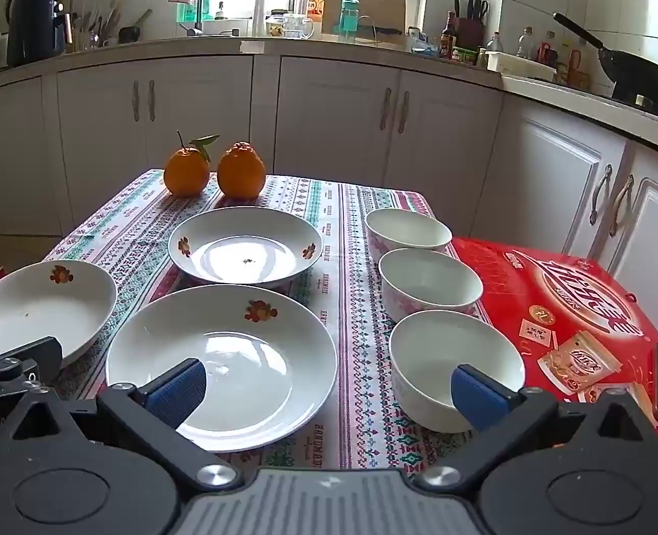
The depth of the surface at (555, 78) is 116cm.
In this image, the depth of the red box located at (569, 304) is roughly 47cm.
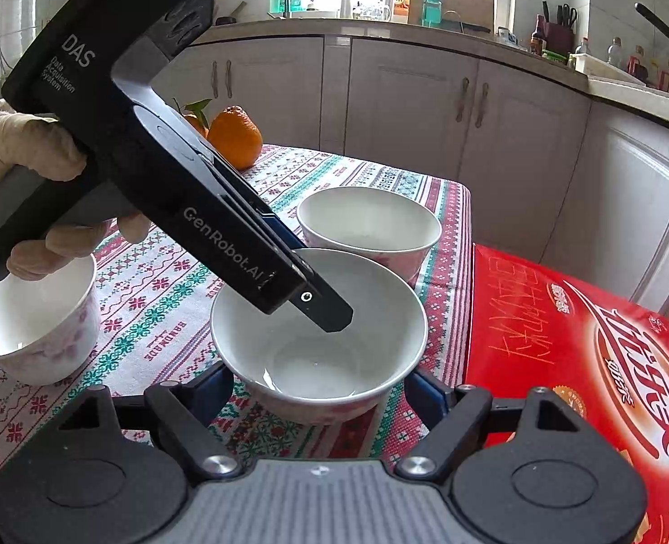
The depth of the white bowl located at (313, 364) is 18cm.
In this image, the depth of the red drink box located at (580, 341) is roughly 25cm.
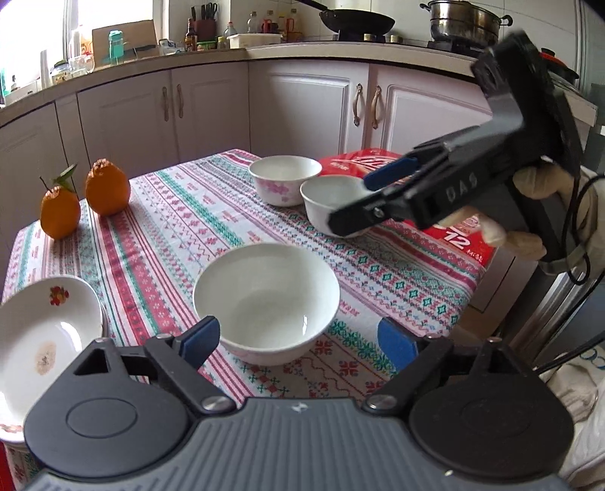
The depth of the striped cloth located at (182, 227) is 37cm.
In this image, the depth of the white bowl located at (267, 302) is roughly 25cm.
